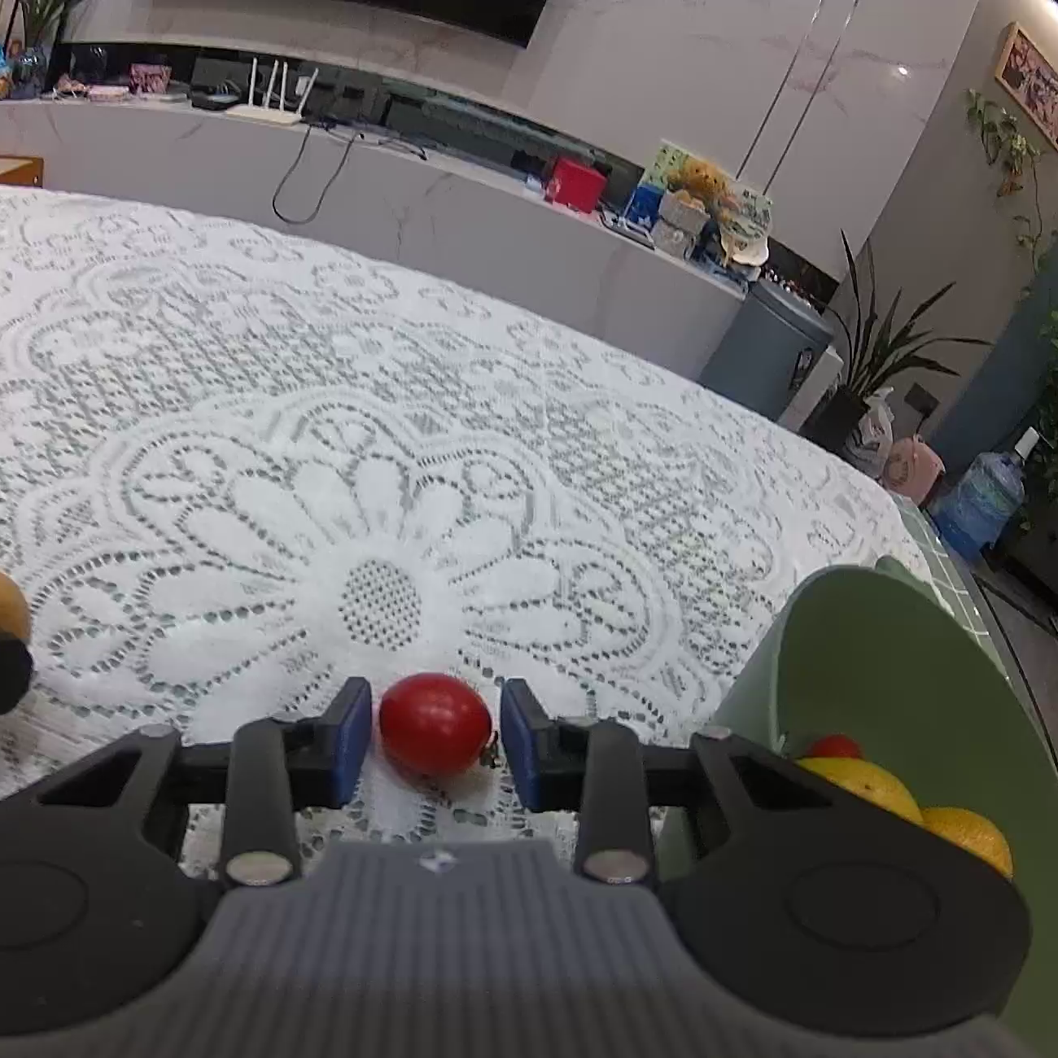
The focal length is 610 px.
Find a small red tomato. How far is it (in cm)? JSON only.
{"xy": [437, 725], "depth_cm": 15.5}
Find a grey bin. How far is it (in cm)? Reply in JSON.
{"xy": [758, 354], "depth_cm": 132.6}
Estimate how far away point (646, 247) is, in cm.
140.8
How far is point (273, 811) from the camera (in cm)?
6.8
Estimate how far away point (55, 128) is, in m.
1.23
